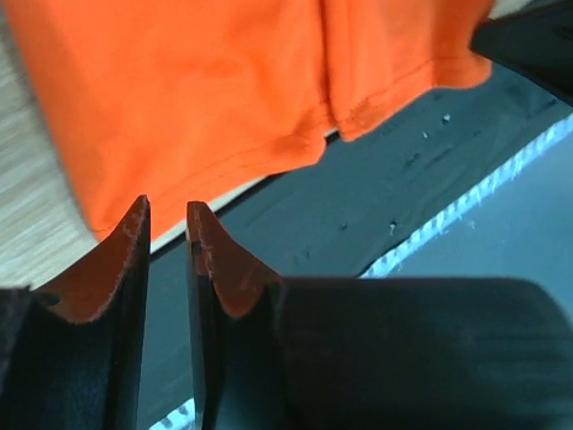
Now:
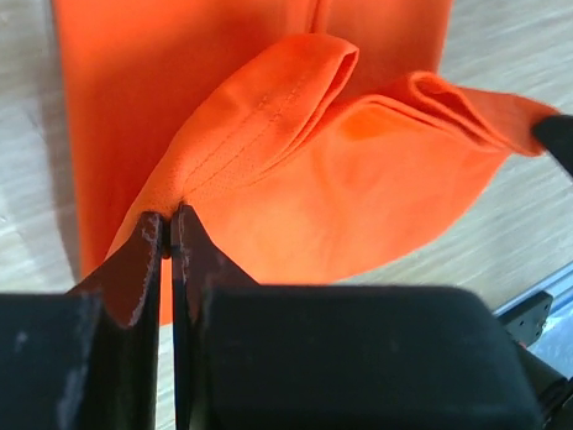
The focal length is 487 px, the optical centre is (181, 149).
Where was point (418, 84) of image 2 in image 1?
out of view
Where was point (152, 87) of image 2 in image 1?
out of view
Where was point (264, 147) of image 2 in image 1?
moved
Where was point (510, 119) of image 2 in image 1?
out of view
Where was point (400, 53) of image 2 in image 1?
out of view
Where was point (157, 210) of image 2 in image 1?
on the gripper
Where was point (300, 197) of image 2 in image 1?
out of view
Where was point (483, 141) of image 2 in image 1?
out of view
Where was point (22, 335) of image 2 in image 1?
on the gripper
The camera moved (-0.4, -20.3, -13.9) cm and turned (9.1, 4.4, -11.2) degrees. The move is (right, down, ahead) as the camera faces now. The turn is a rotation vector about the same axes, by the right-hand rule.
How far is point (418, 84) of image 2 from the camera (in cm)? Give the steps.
Same point in image 1: out of view, so can't triangulate
Estimated depth ≈ 20.3 cm
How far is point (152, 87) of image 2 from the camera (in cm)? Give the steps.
Same point in image 1: out of view, so can't triangulate
Estimated depth ≈ 21.0 cm
